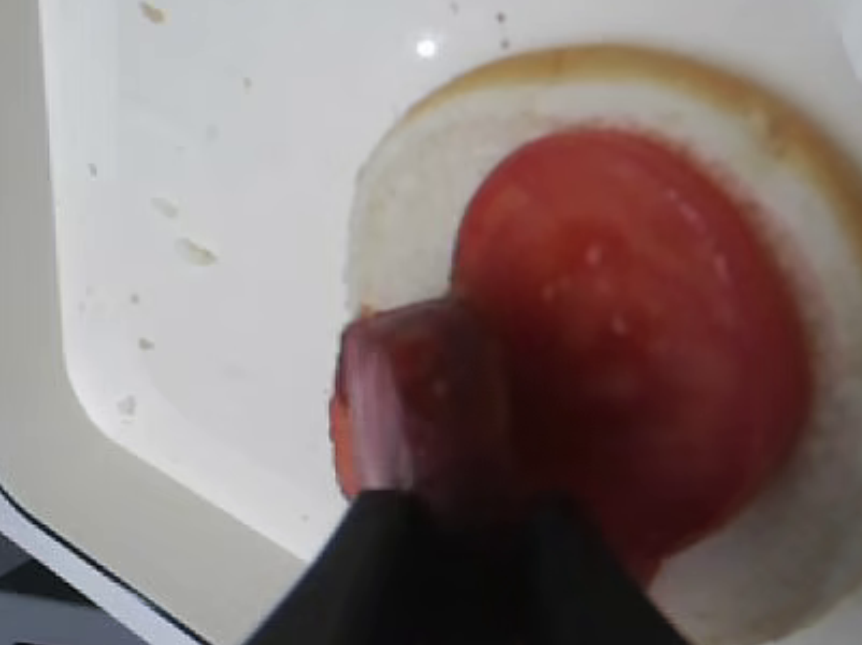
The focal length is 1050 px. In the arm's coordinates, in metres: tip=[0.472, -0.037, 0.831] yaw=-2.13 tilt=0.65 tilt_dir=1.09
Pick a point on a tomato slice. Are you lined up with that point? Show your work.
Tomato slice: at (635, 342)
Spot straight below the gripper: (468, 576)
Offset right in the picture ≈ 0.002 m
Offset up in the picture ≈ 0.018 m
Picture right, in the arm's axes = (cos(yaw), sin(yaw)) = (cos(-2.13), sin(-2.13)) = (-0.531, -0.848)
Picture up, in the arm's axes = (-sin(yaw), cos(yaw)) = (0.848, -0.531)
Move = offset right × picture right + offset up × picture up = 0.002 × (-0.531, -0.848) + 0.018 × (0.848, -0.531) = (0.014, -0.011) m
Goal = tip + move = (0.472, -0.037) + (0.014, -0.011) = (0.486, -0.048) m
Distance to move = √(0.014² + (-0.011)²) = 0.018 m
Lined up (within 0.02 m)? 0.018 < 0.02, so yes
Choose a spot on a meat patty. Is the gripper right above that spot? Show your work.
Meat patty: at (424, 394)
Spot straight below the gripper: (468, 576)
Offset right in the picture ≈ -0.007 m
Offset up in the picture ≈ 0.022 m
Picture right, in the arm's axes = (cos(yaw), sin(yaw)) = (cos(-2.13), sin(-2.13)) = (-0.531, -0.848)
Picture up, in the arm's axes = (-sin(yaw), cos(yaw)) = (0.848, -0.531)
Move = offset right × picture right + offset up × picture up = -0.007 × (-0.531, -0.848) + 0.022 × (0.848, -0.531) = (0.022, -0.006) m
Goal = tip + move = (0.472, -0.037) + (0.022, -0.006) = (0.494, -0.043) m
Distance to move = √(0.022² + (-0.006)²) = 0.023 m
Lined up (within 0.02 m)? 0.023 ≥ 0.02, so no
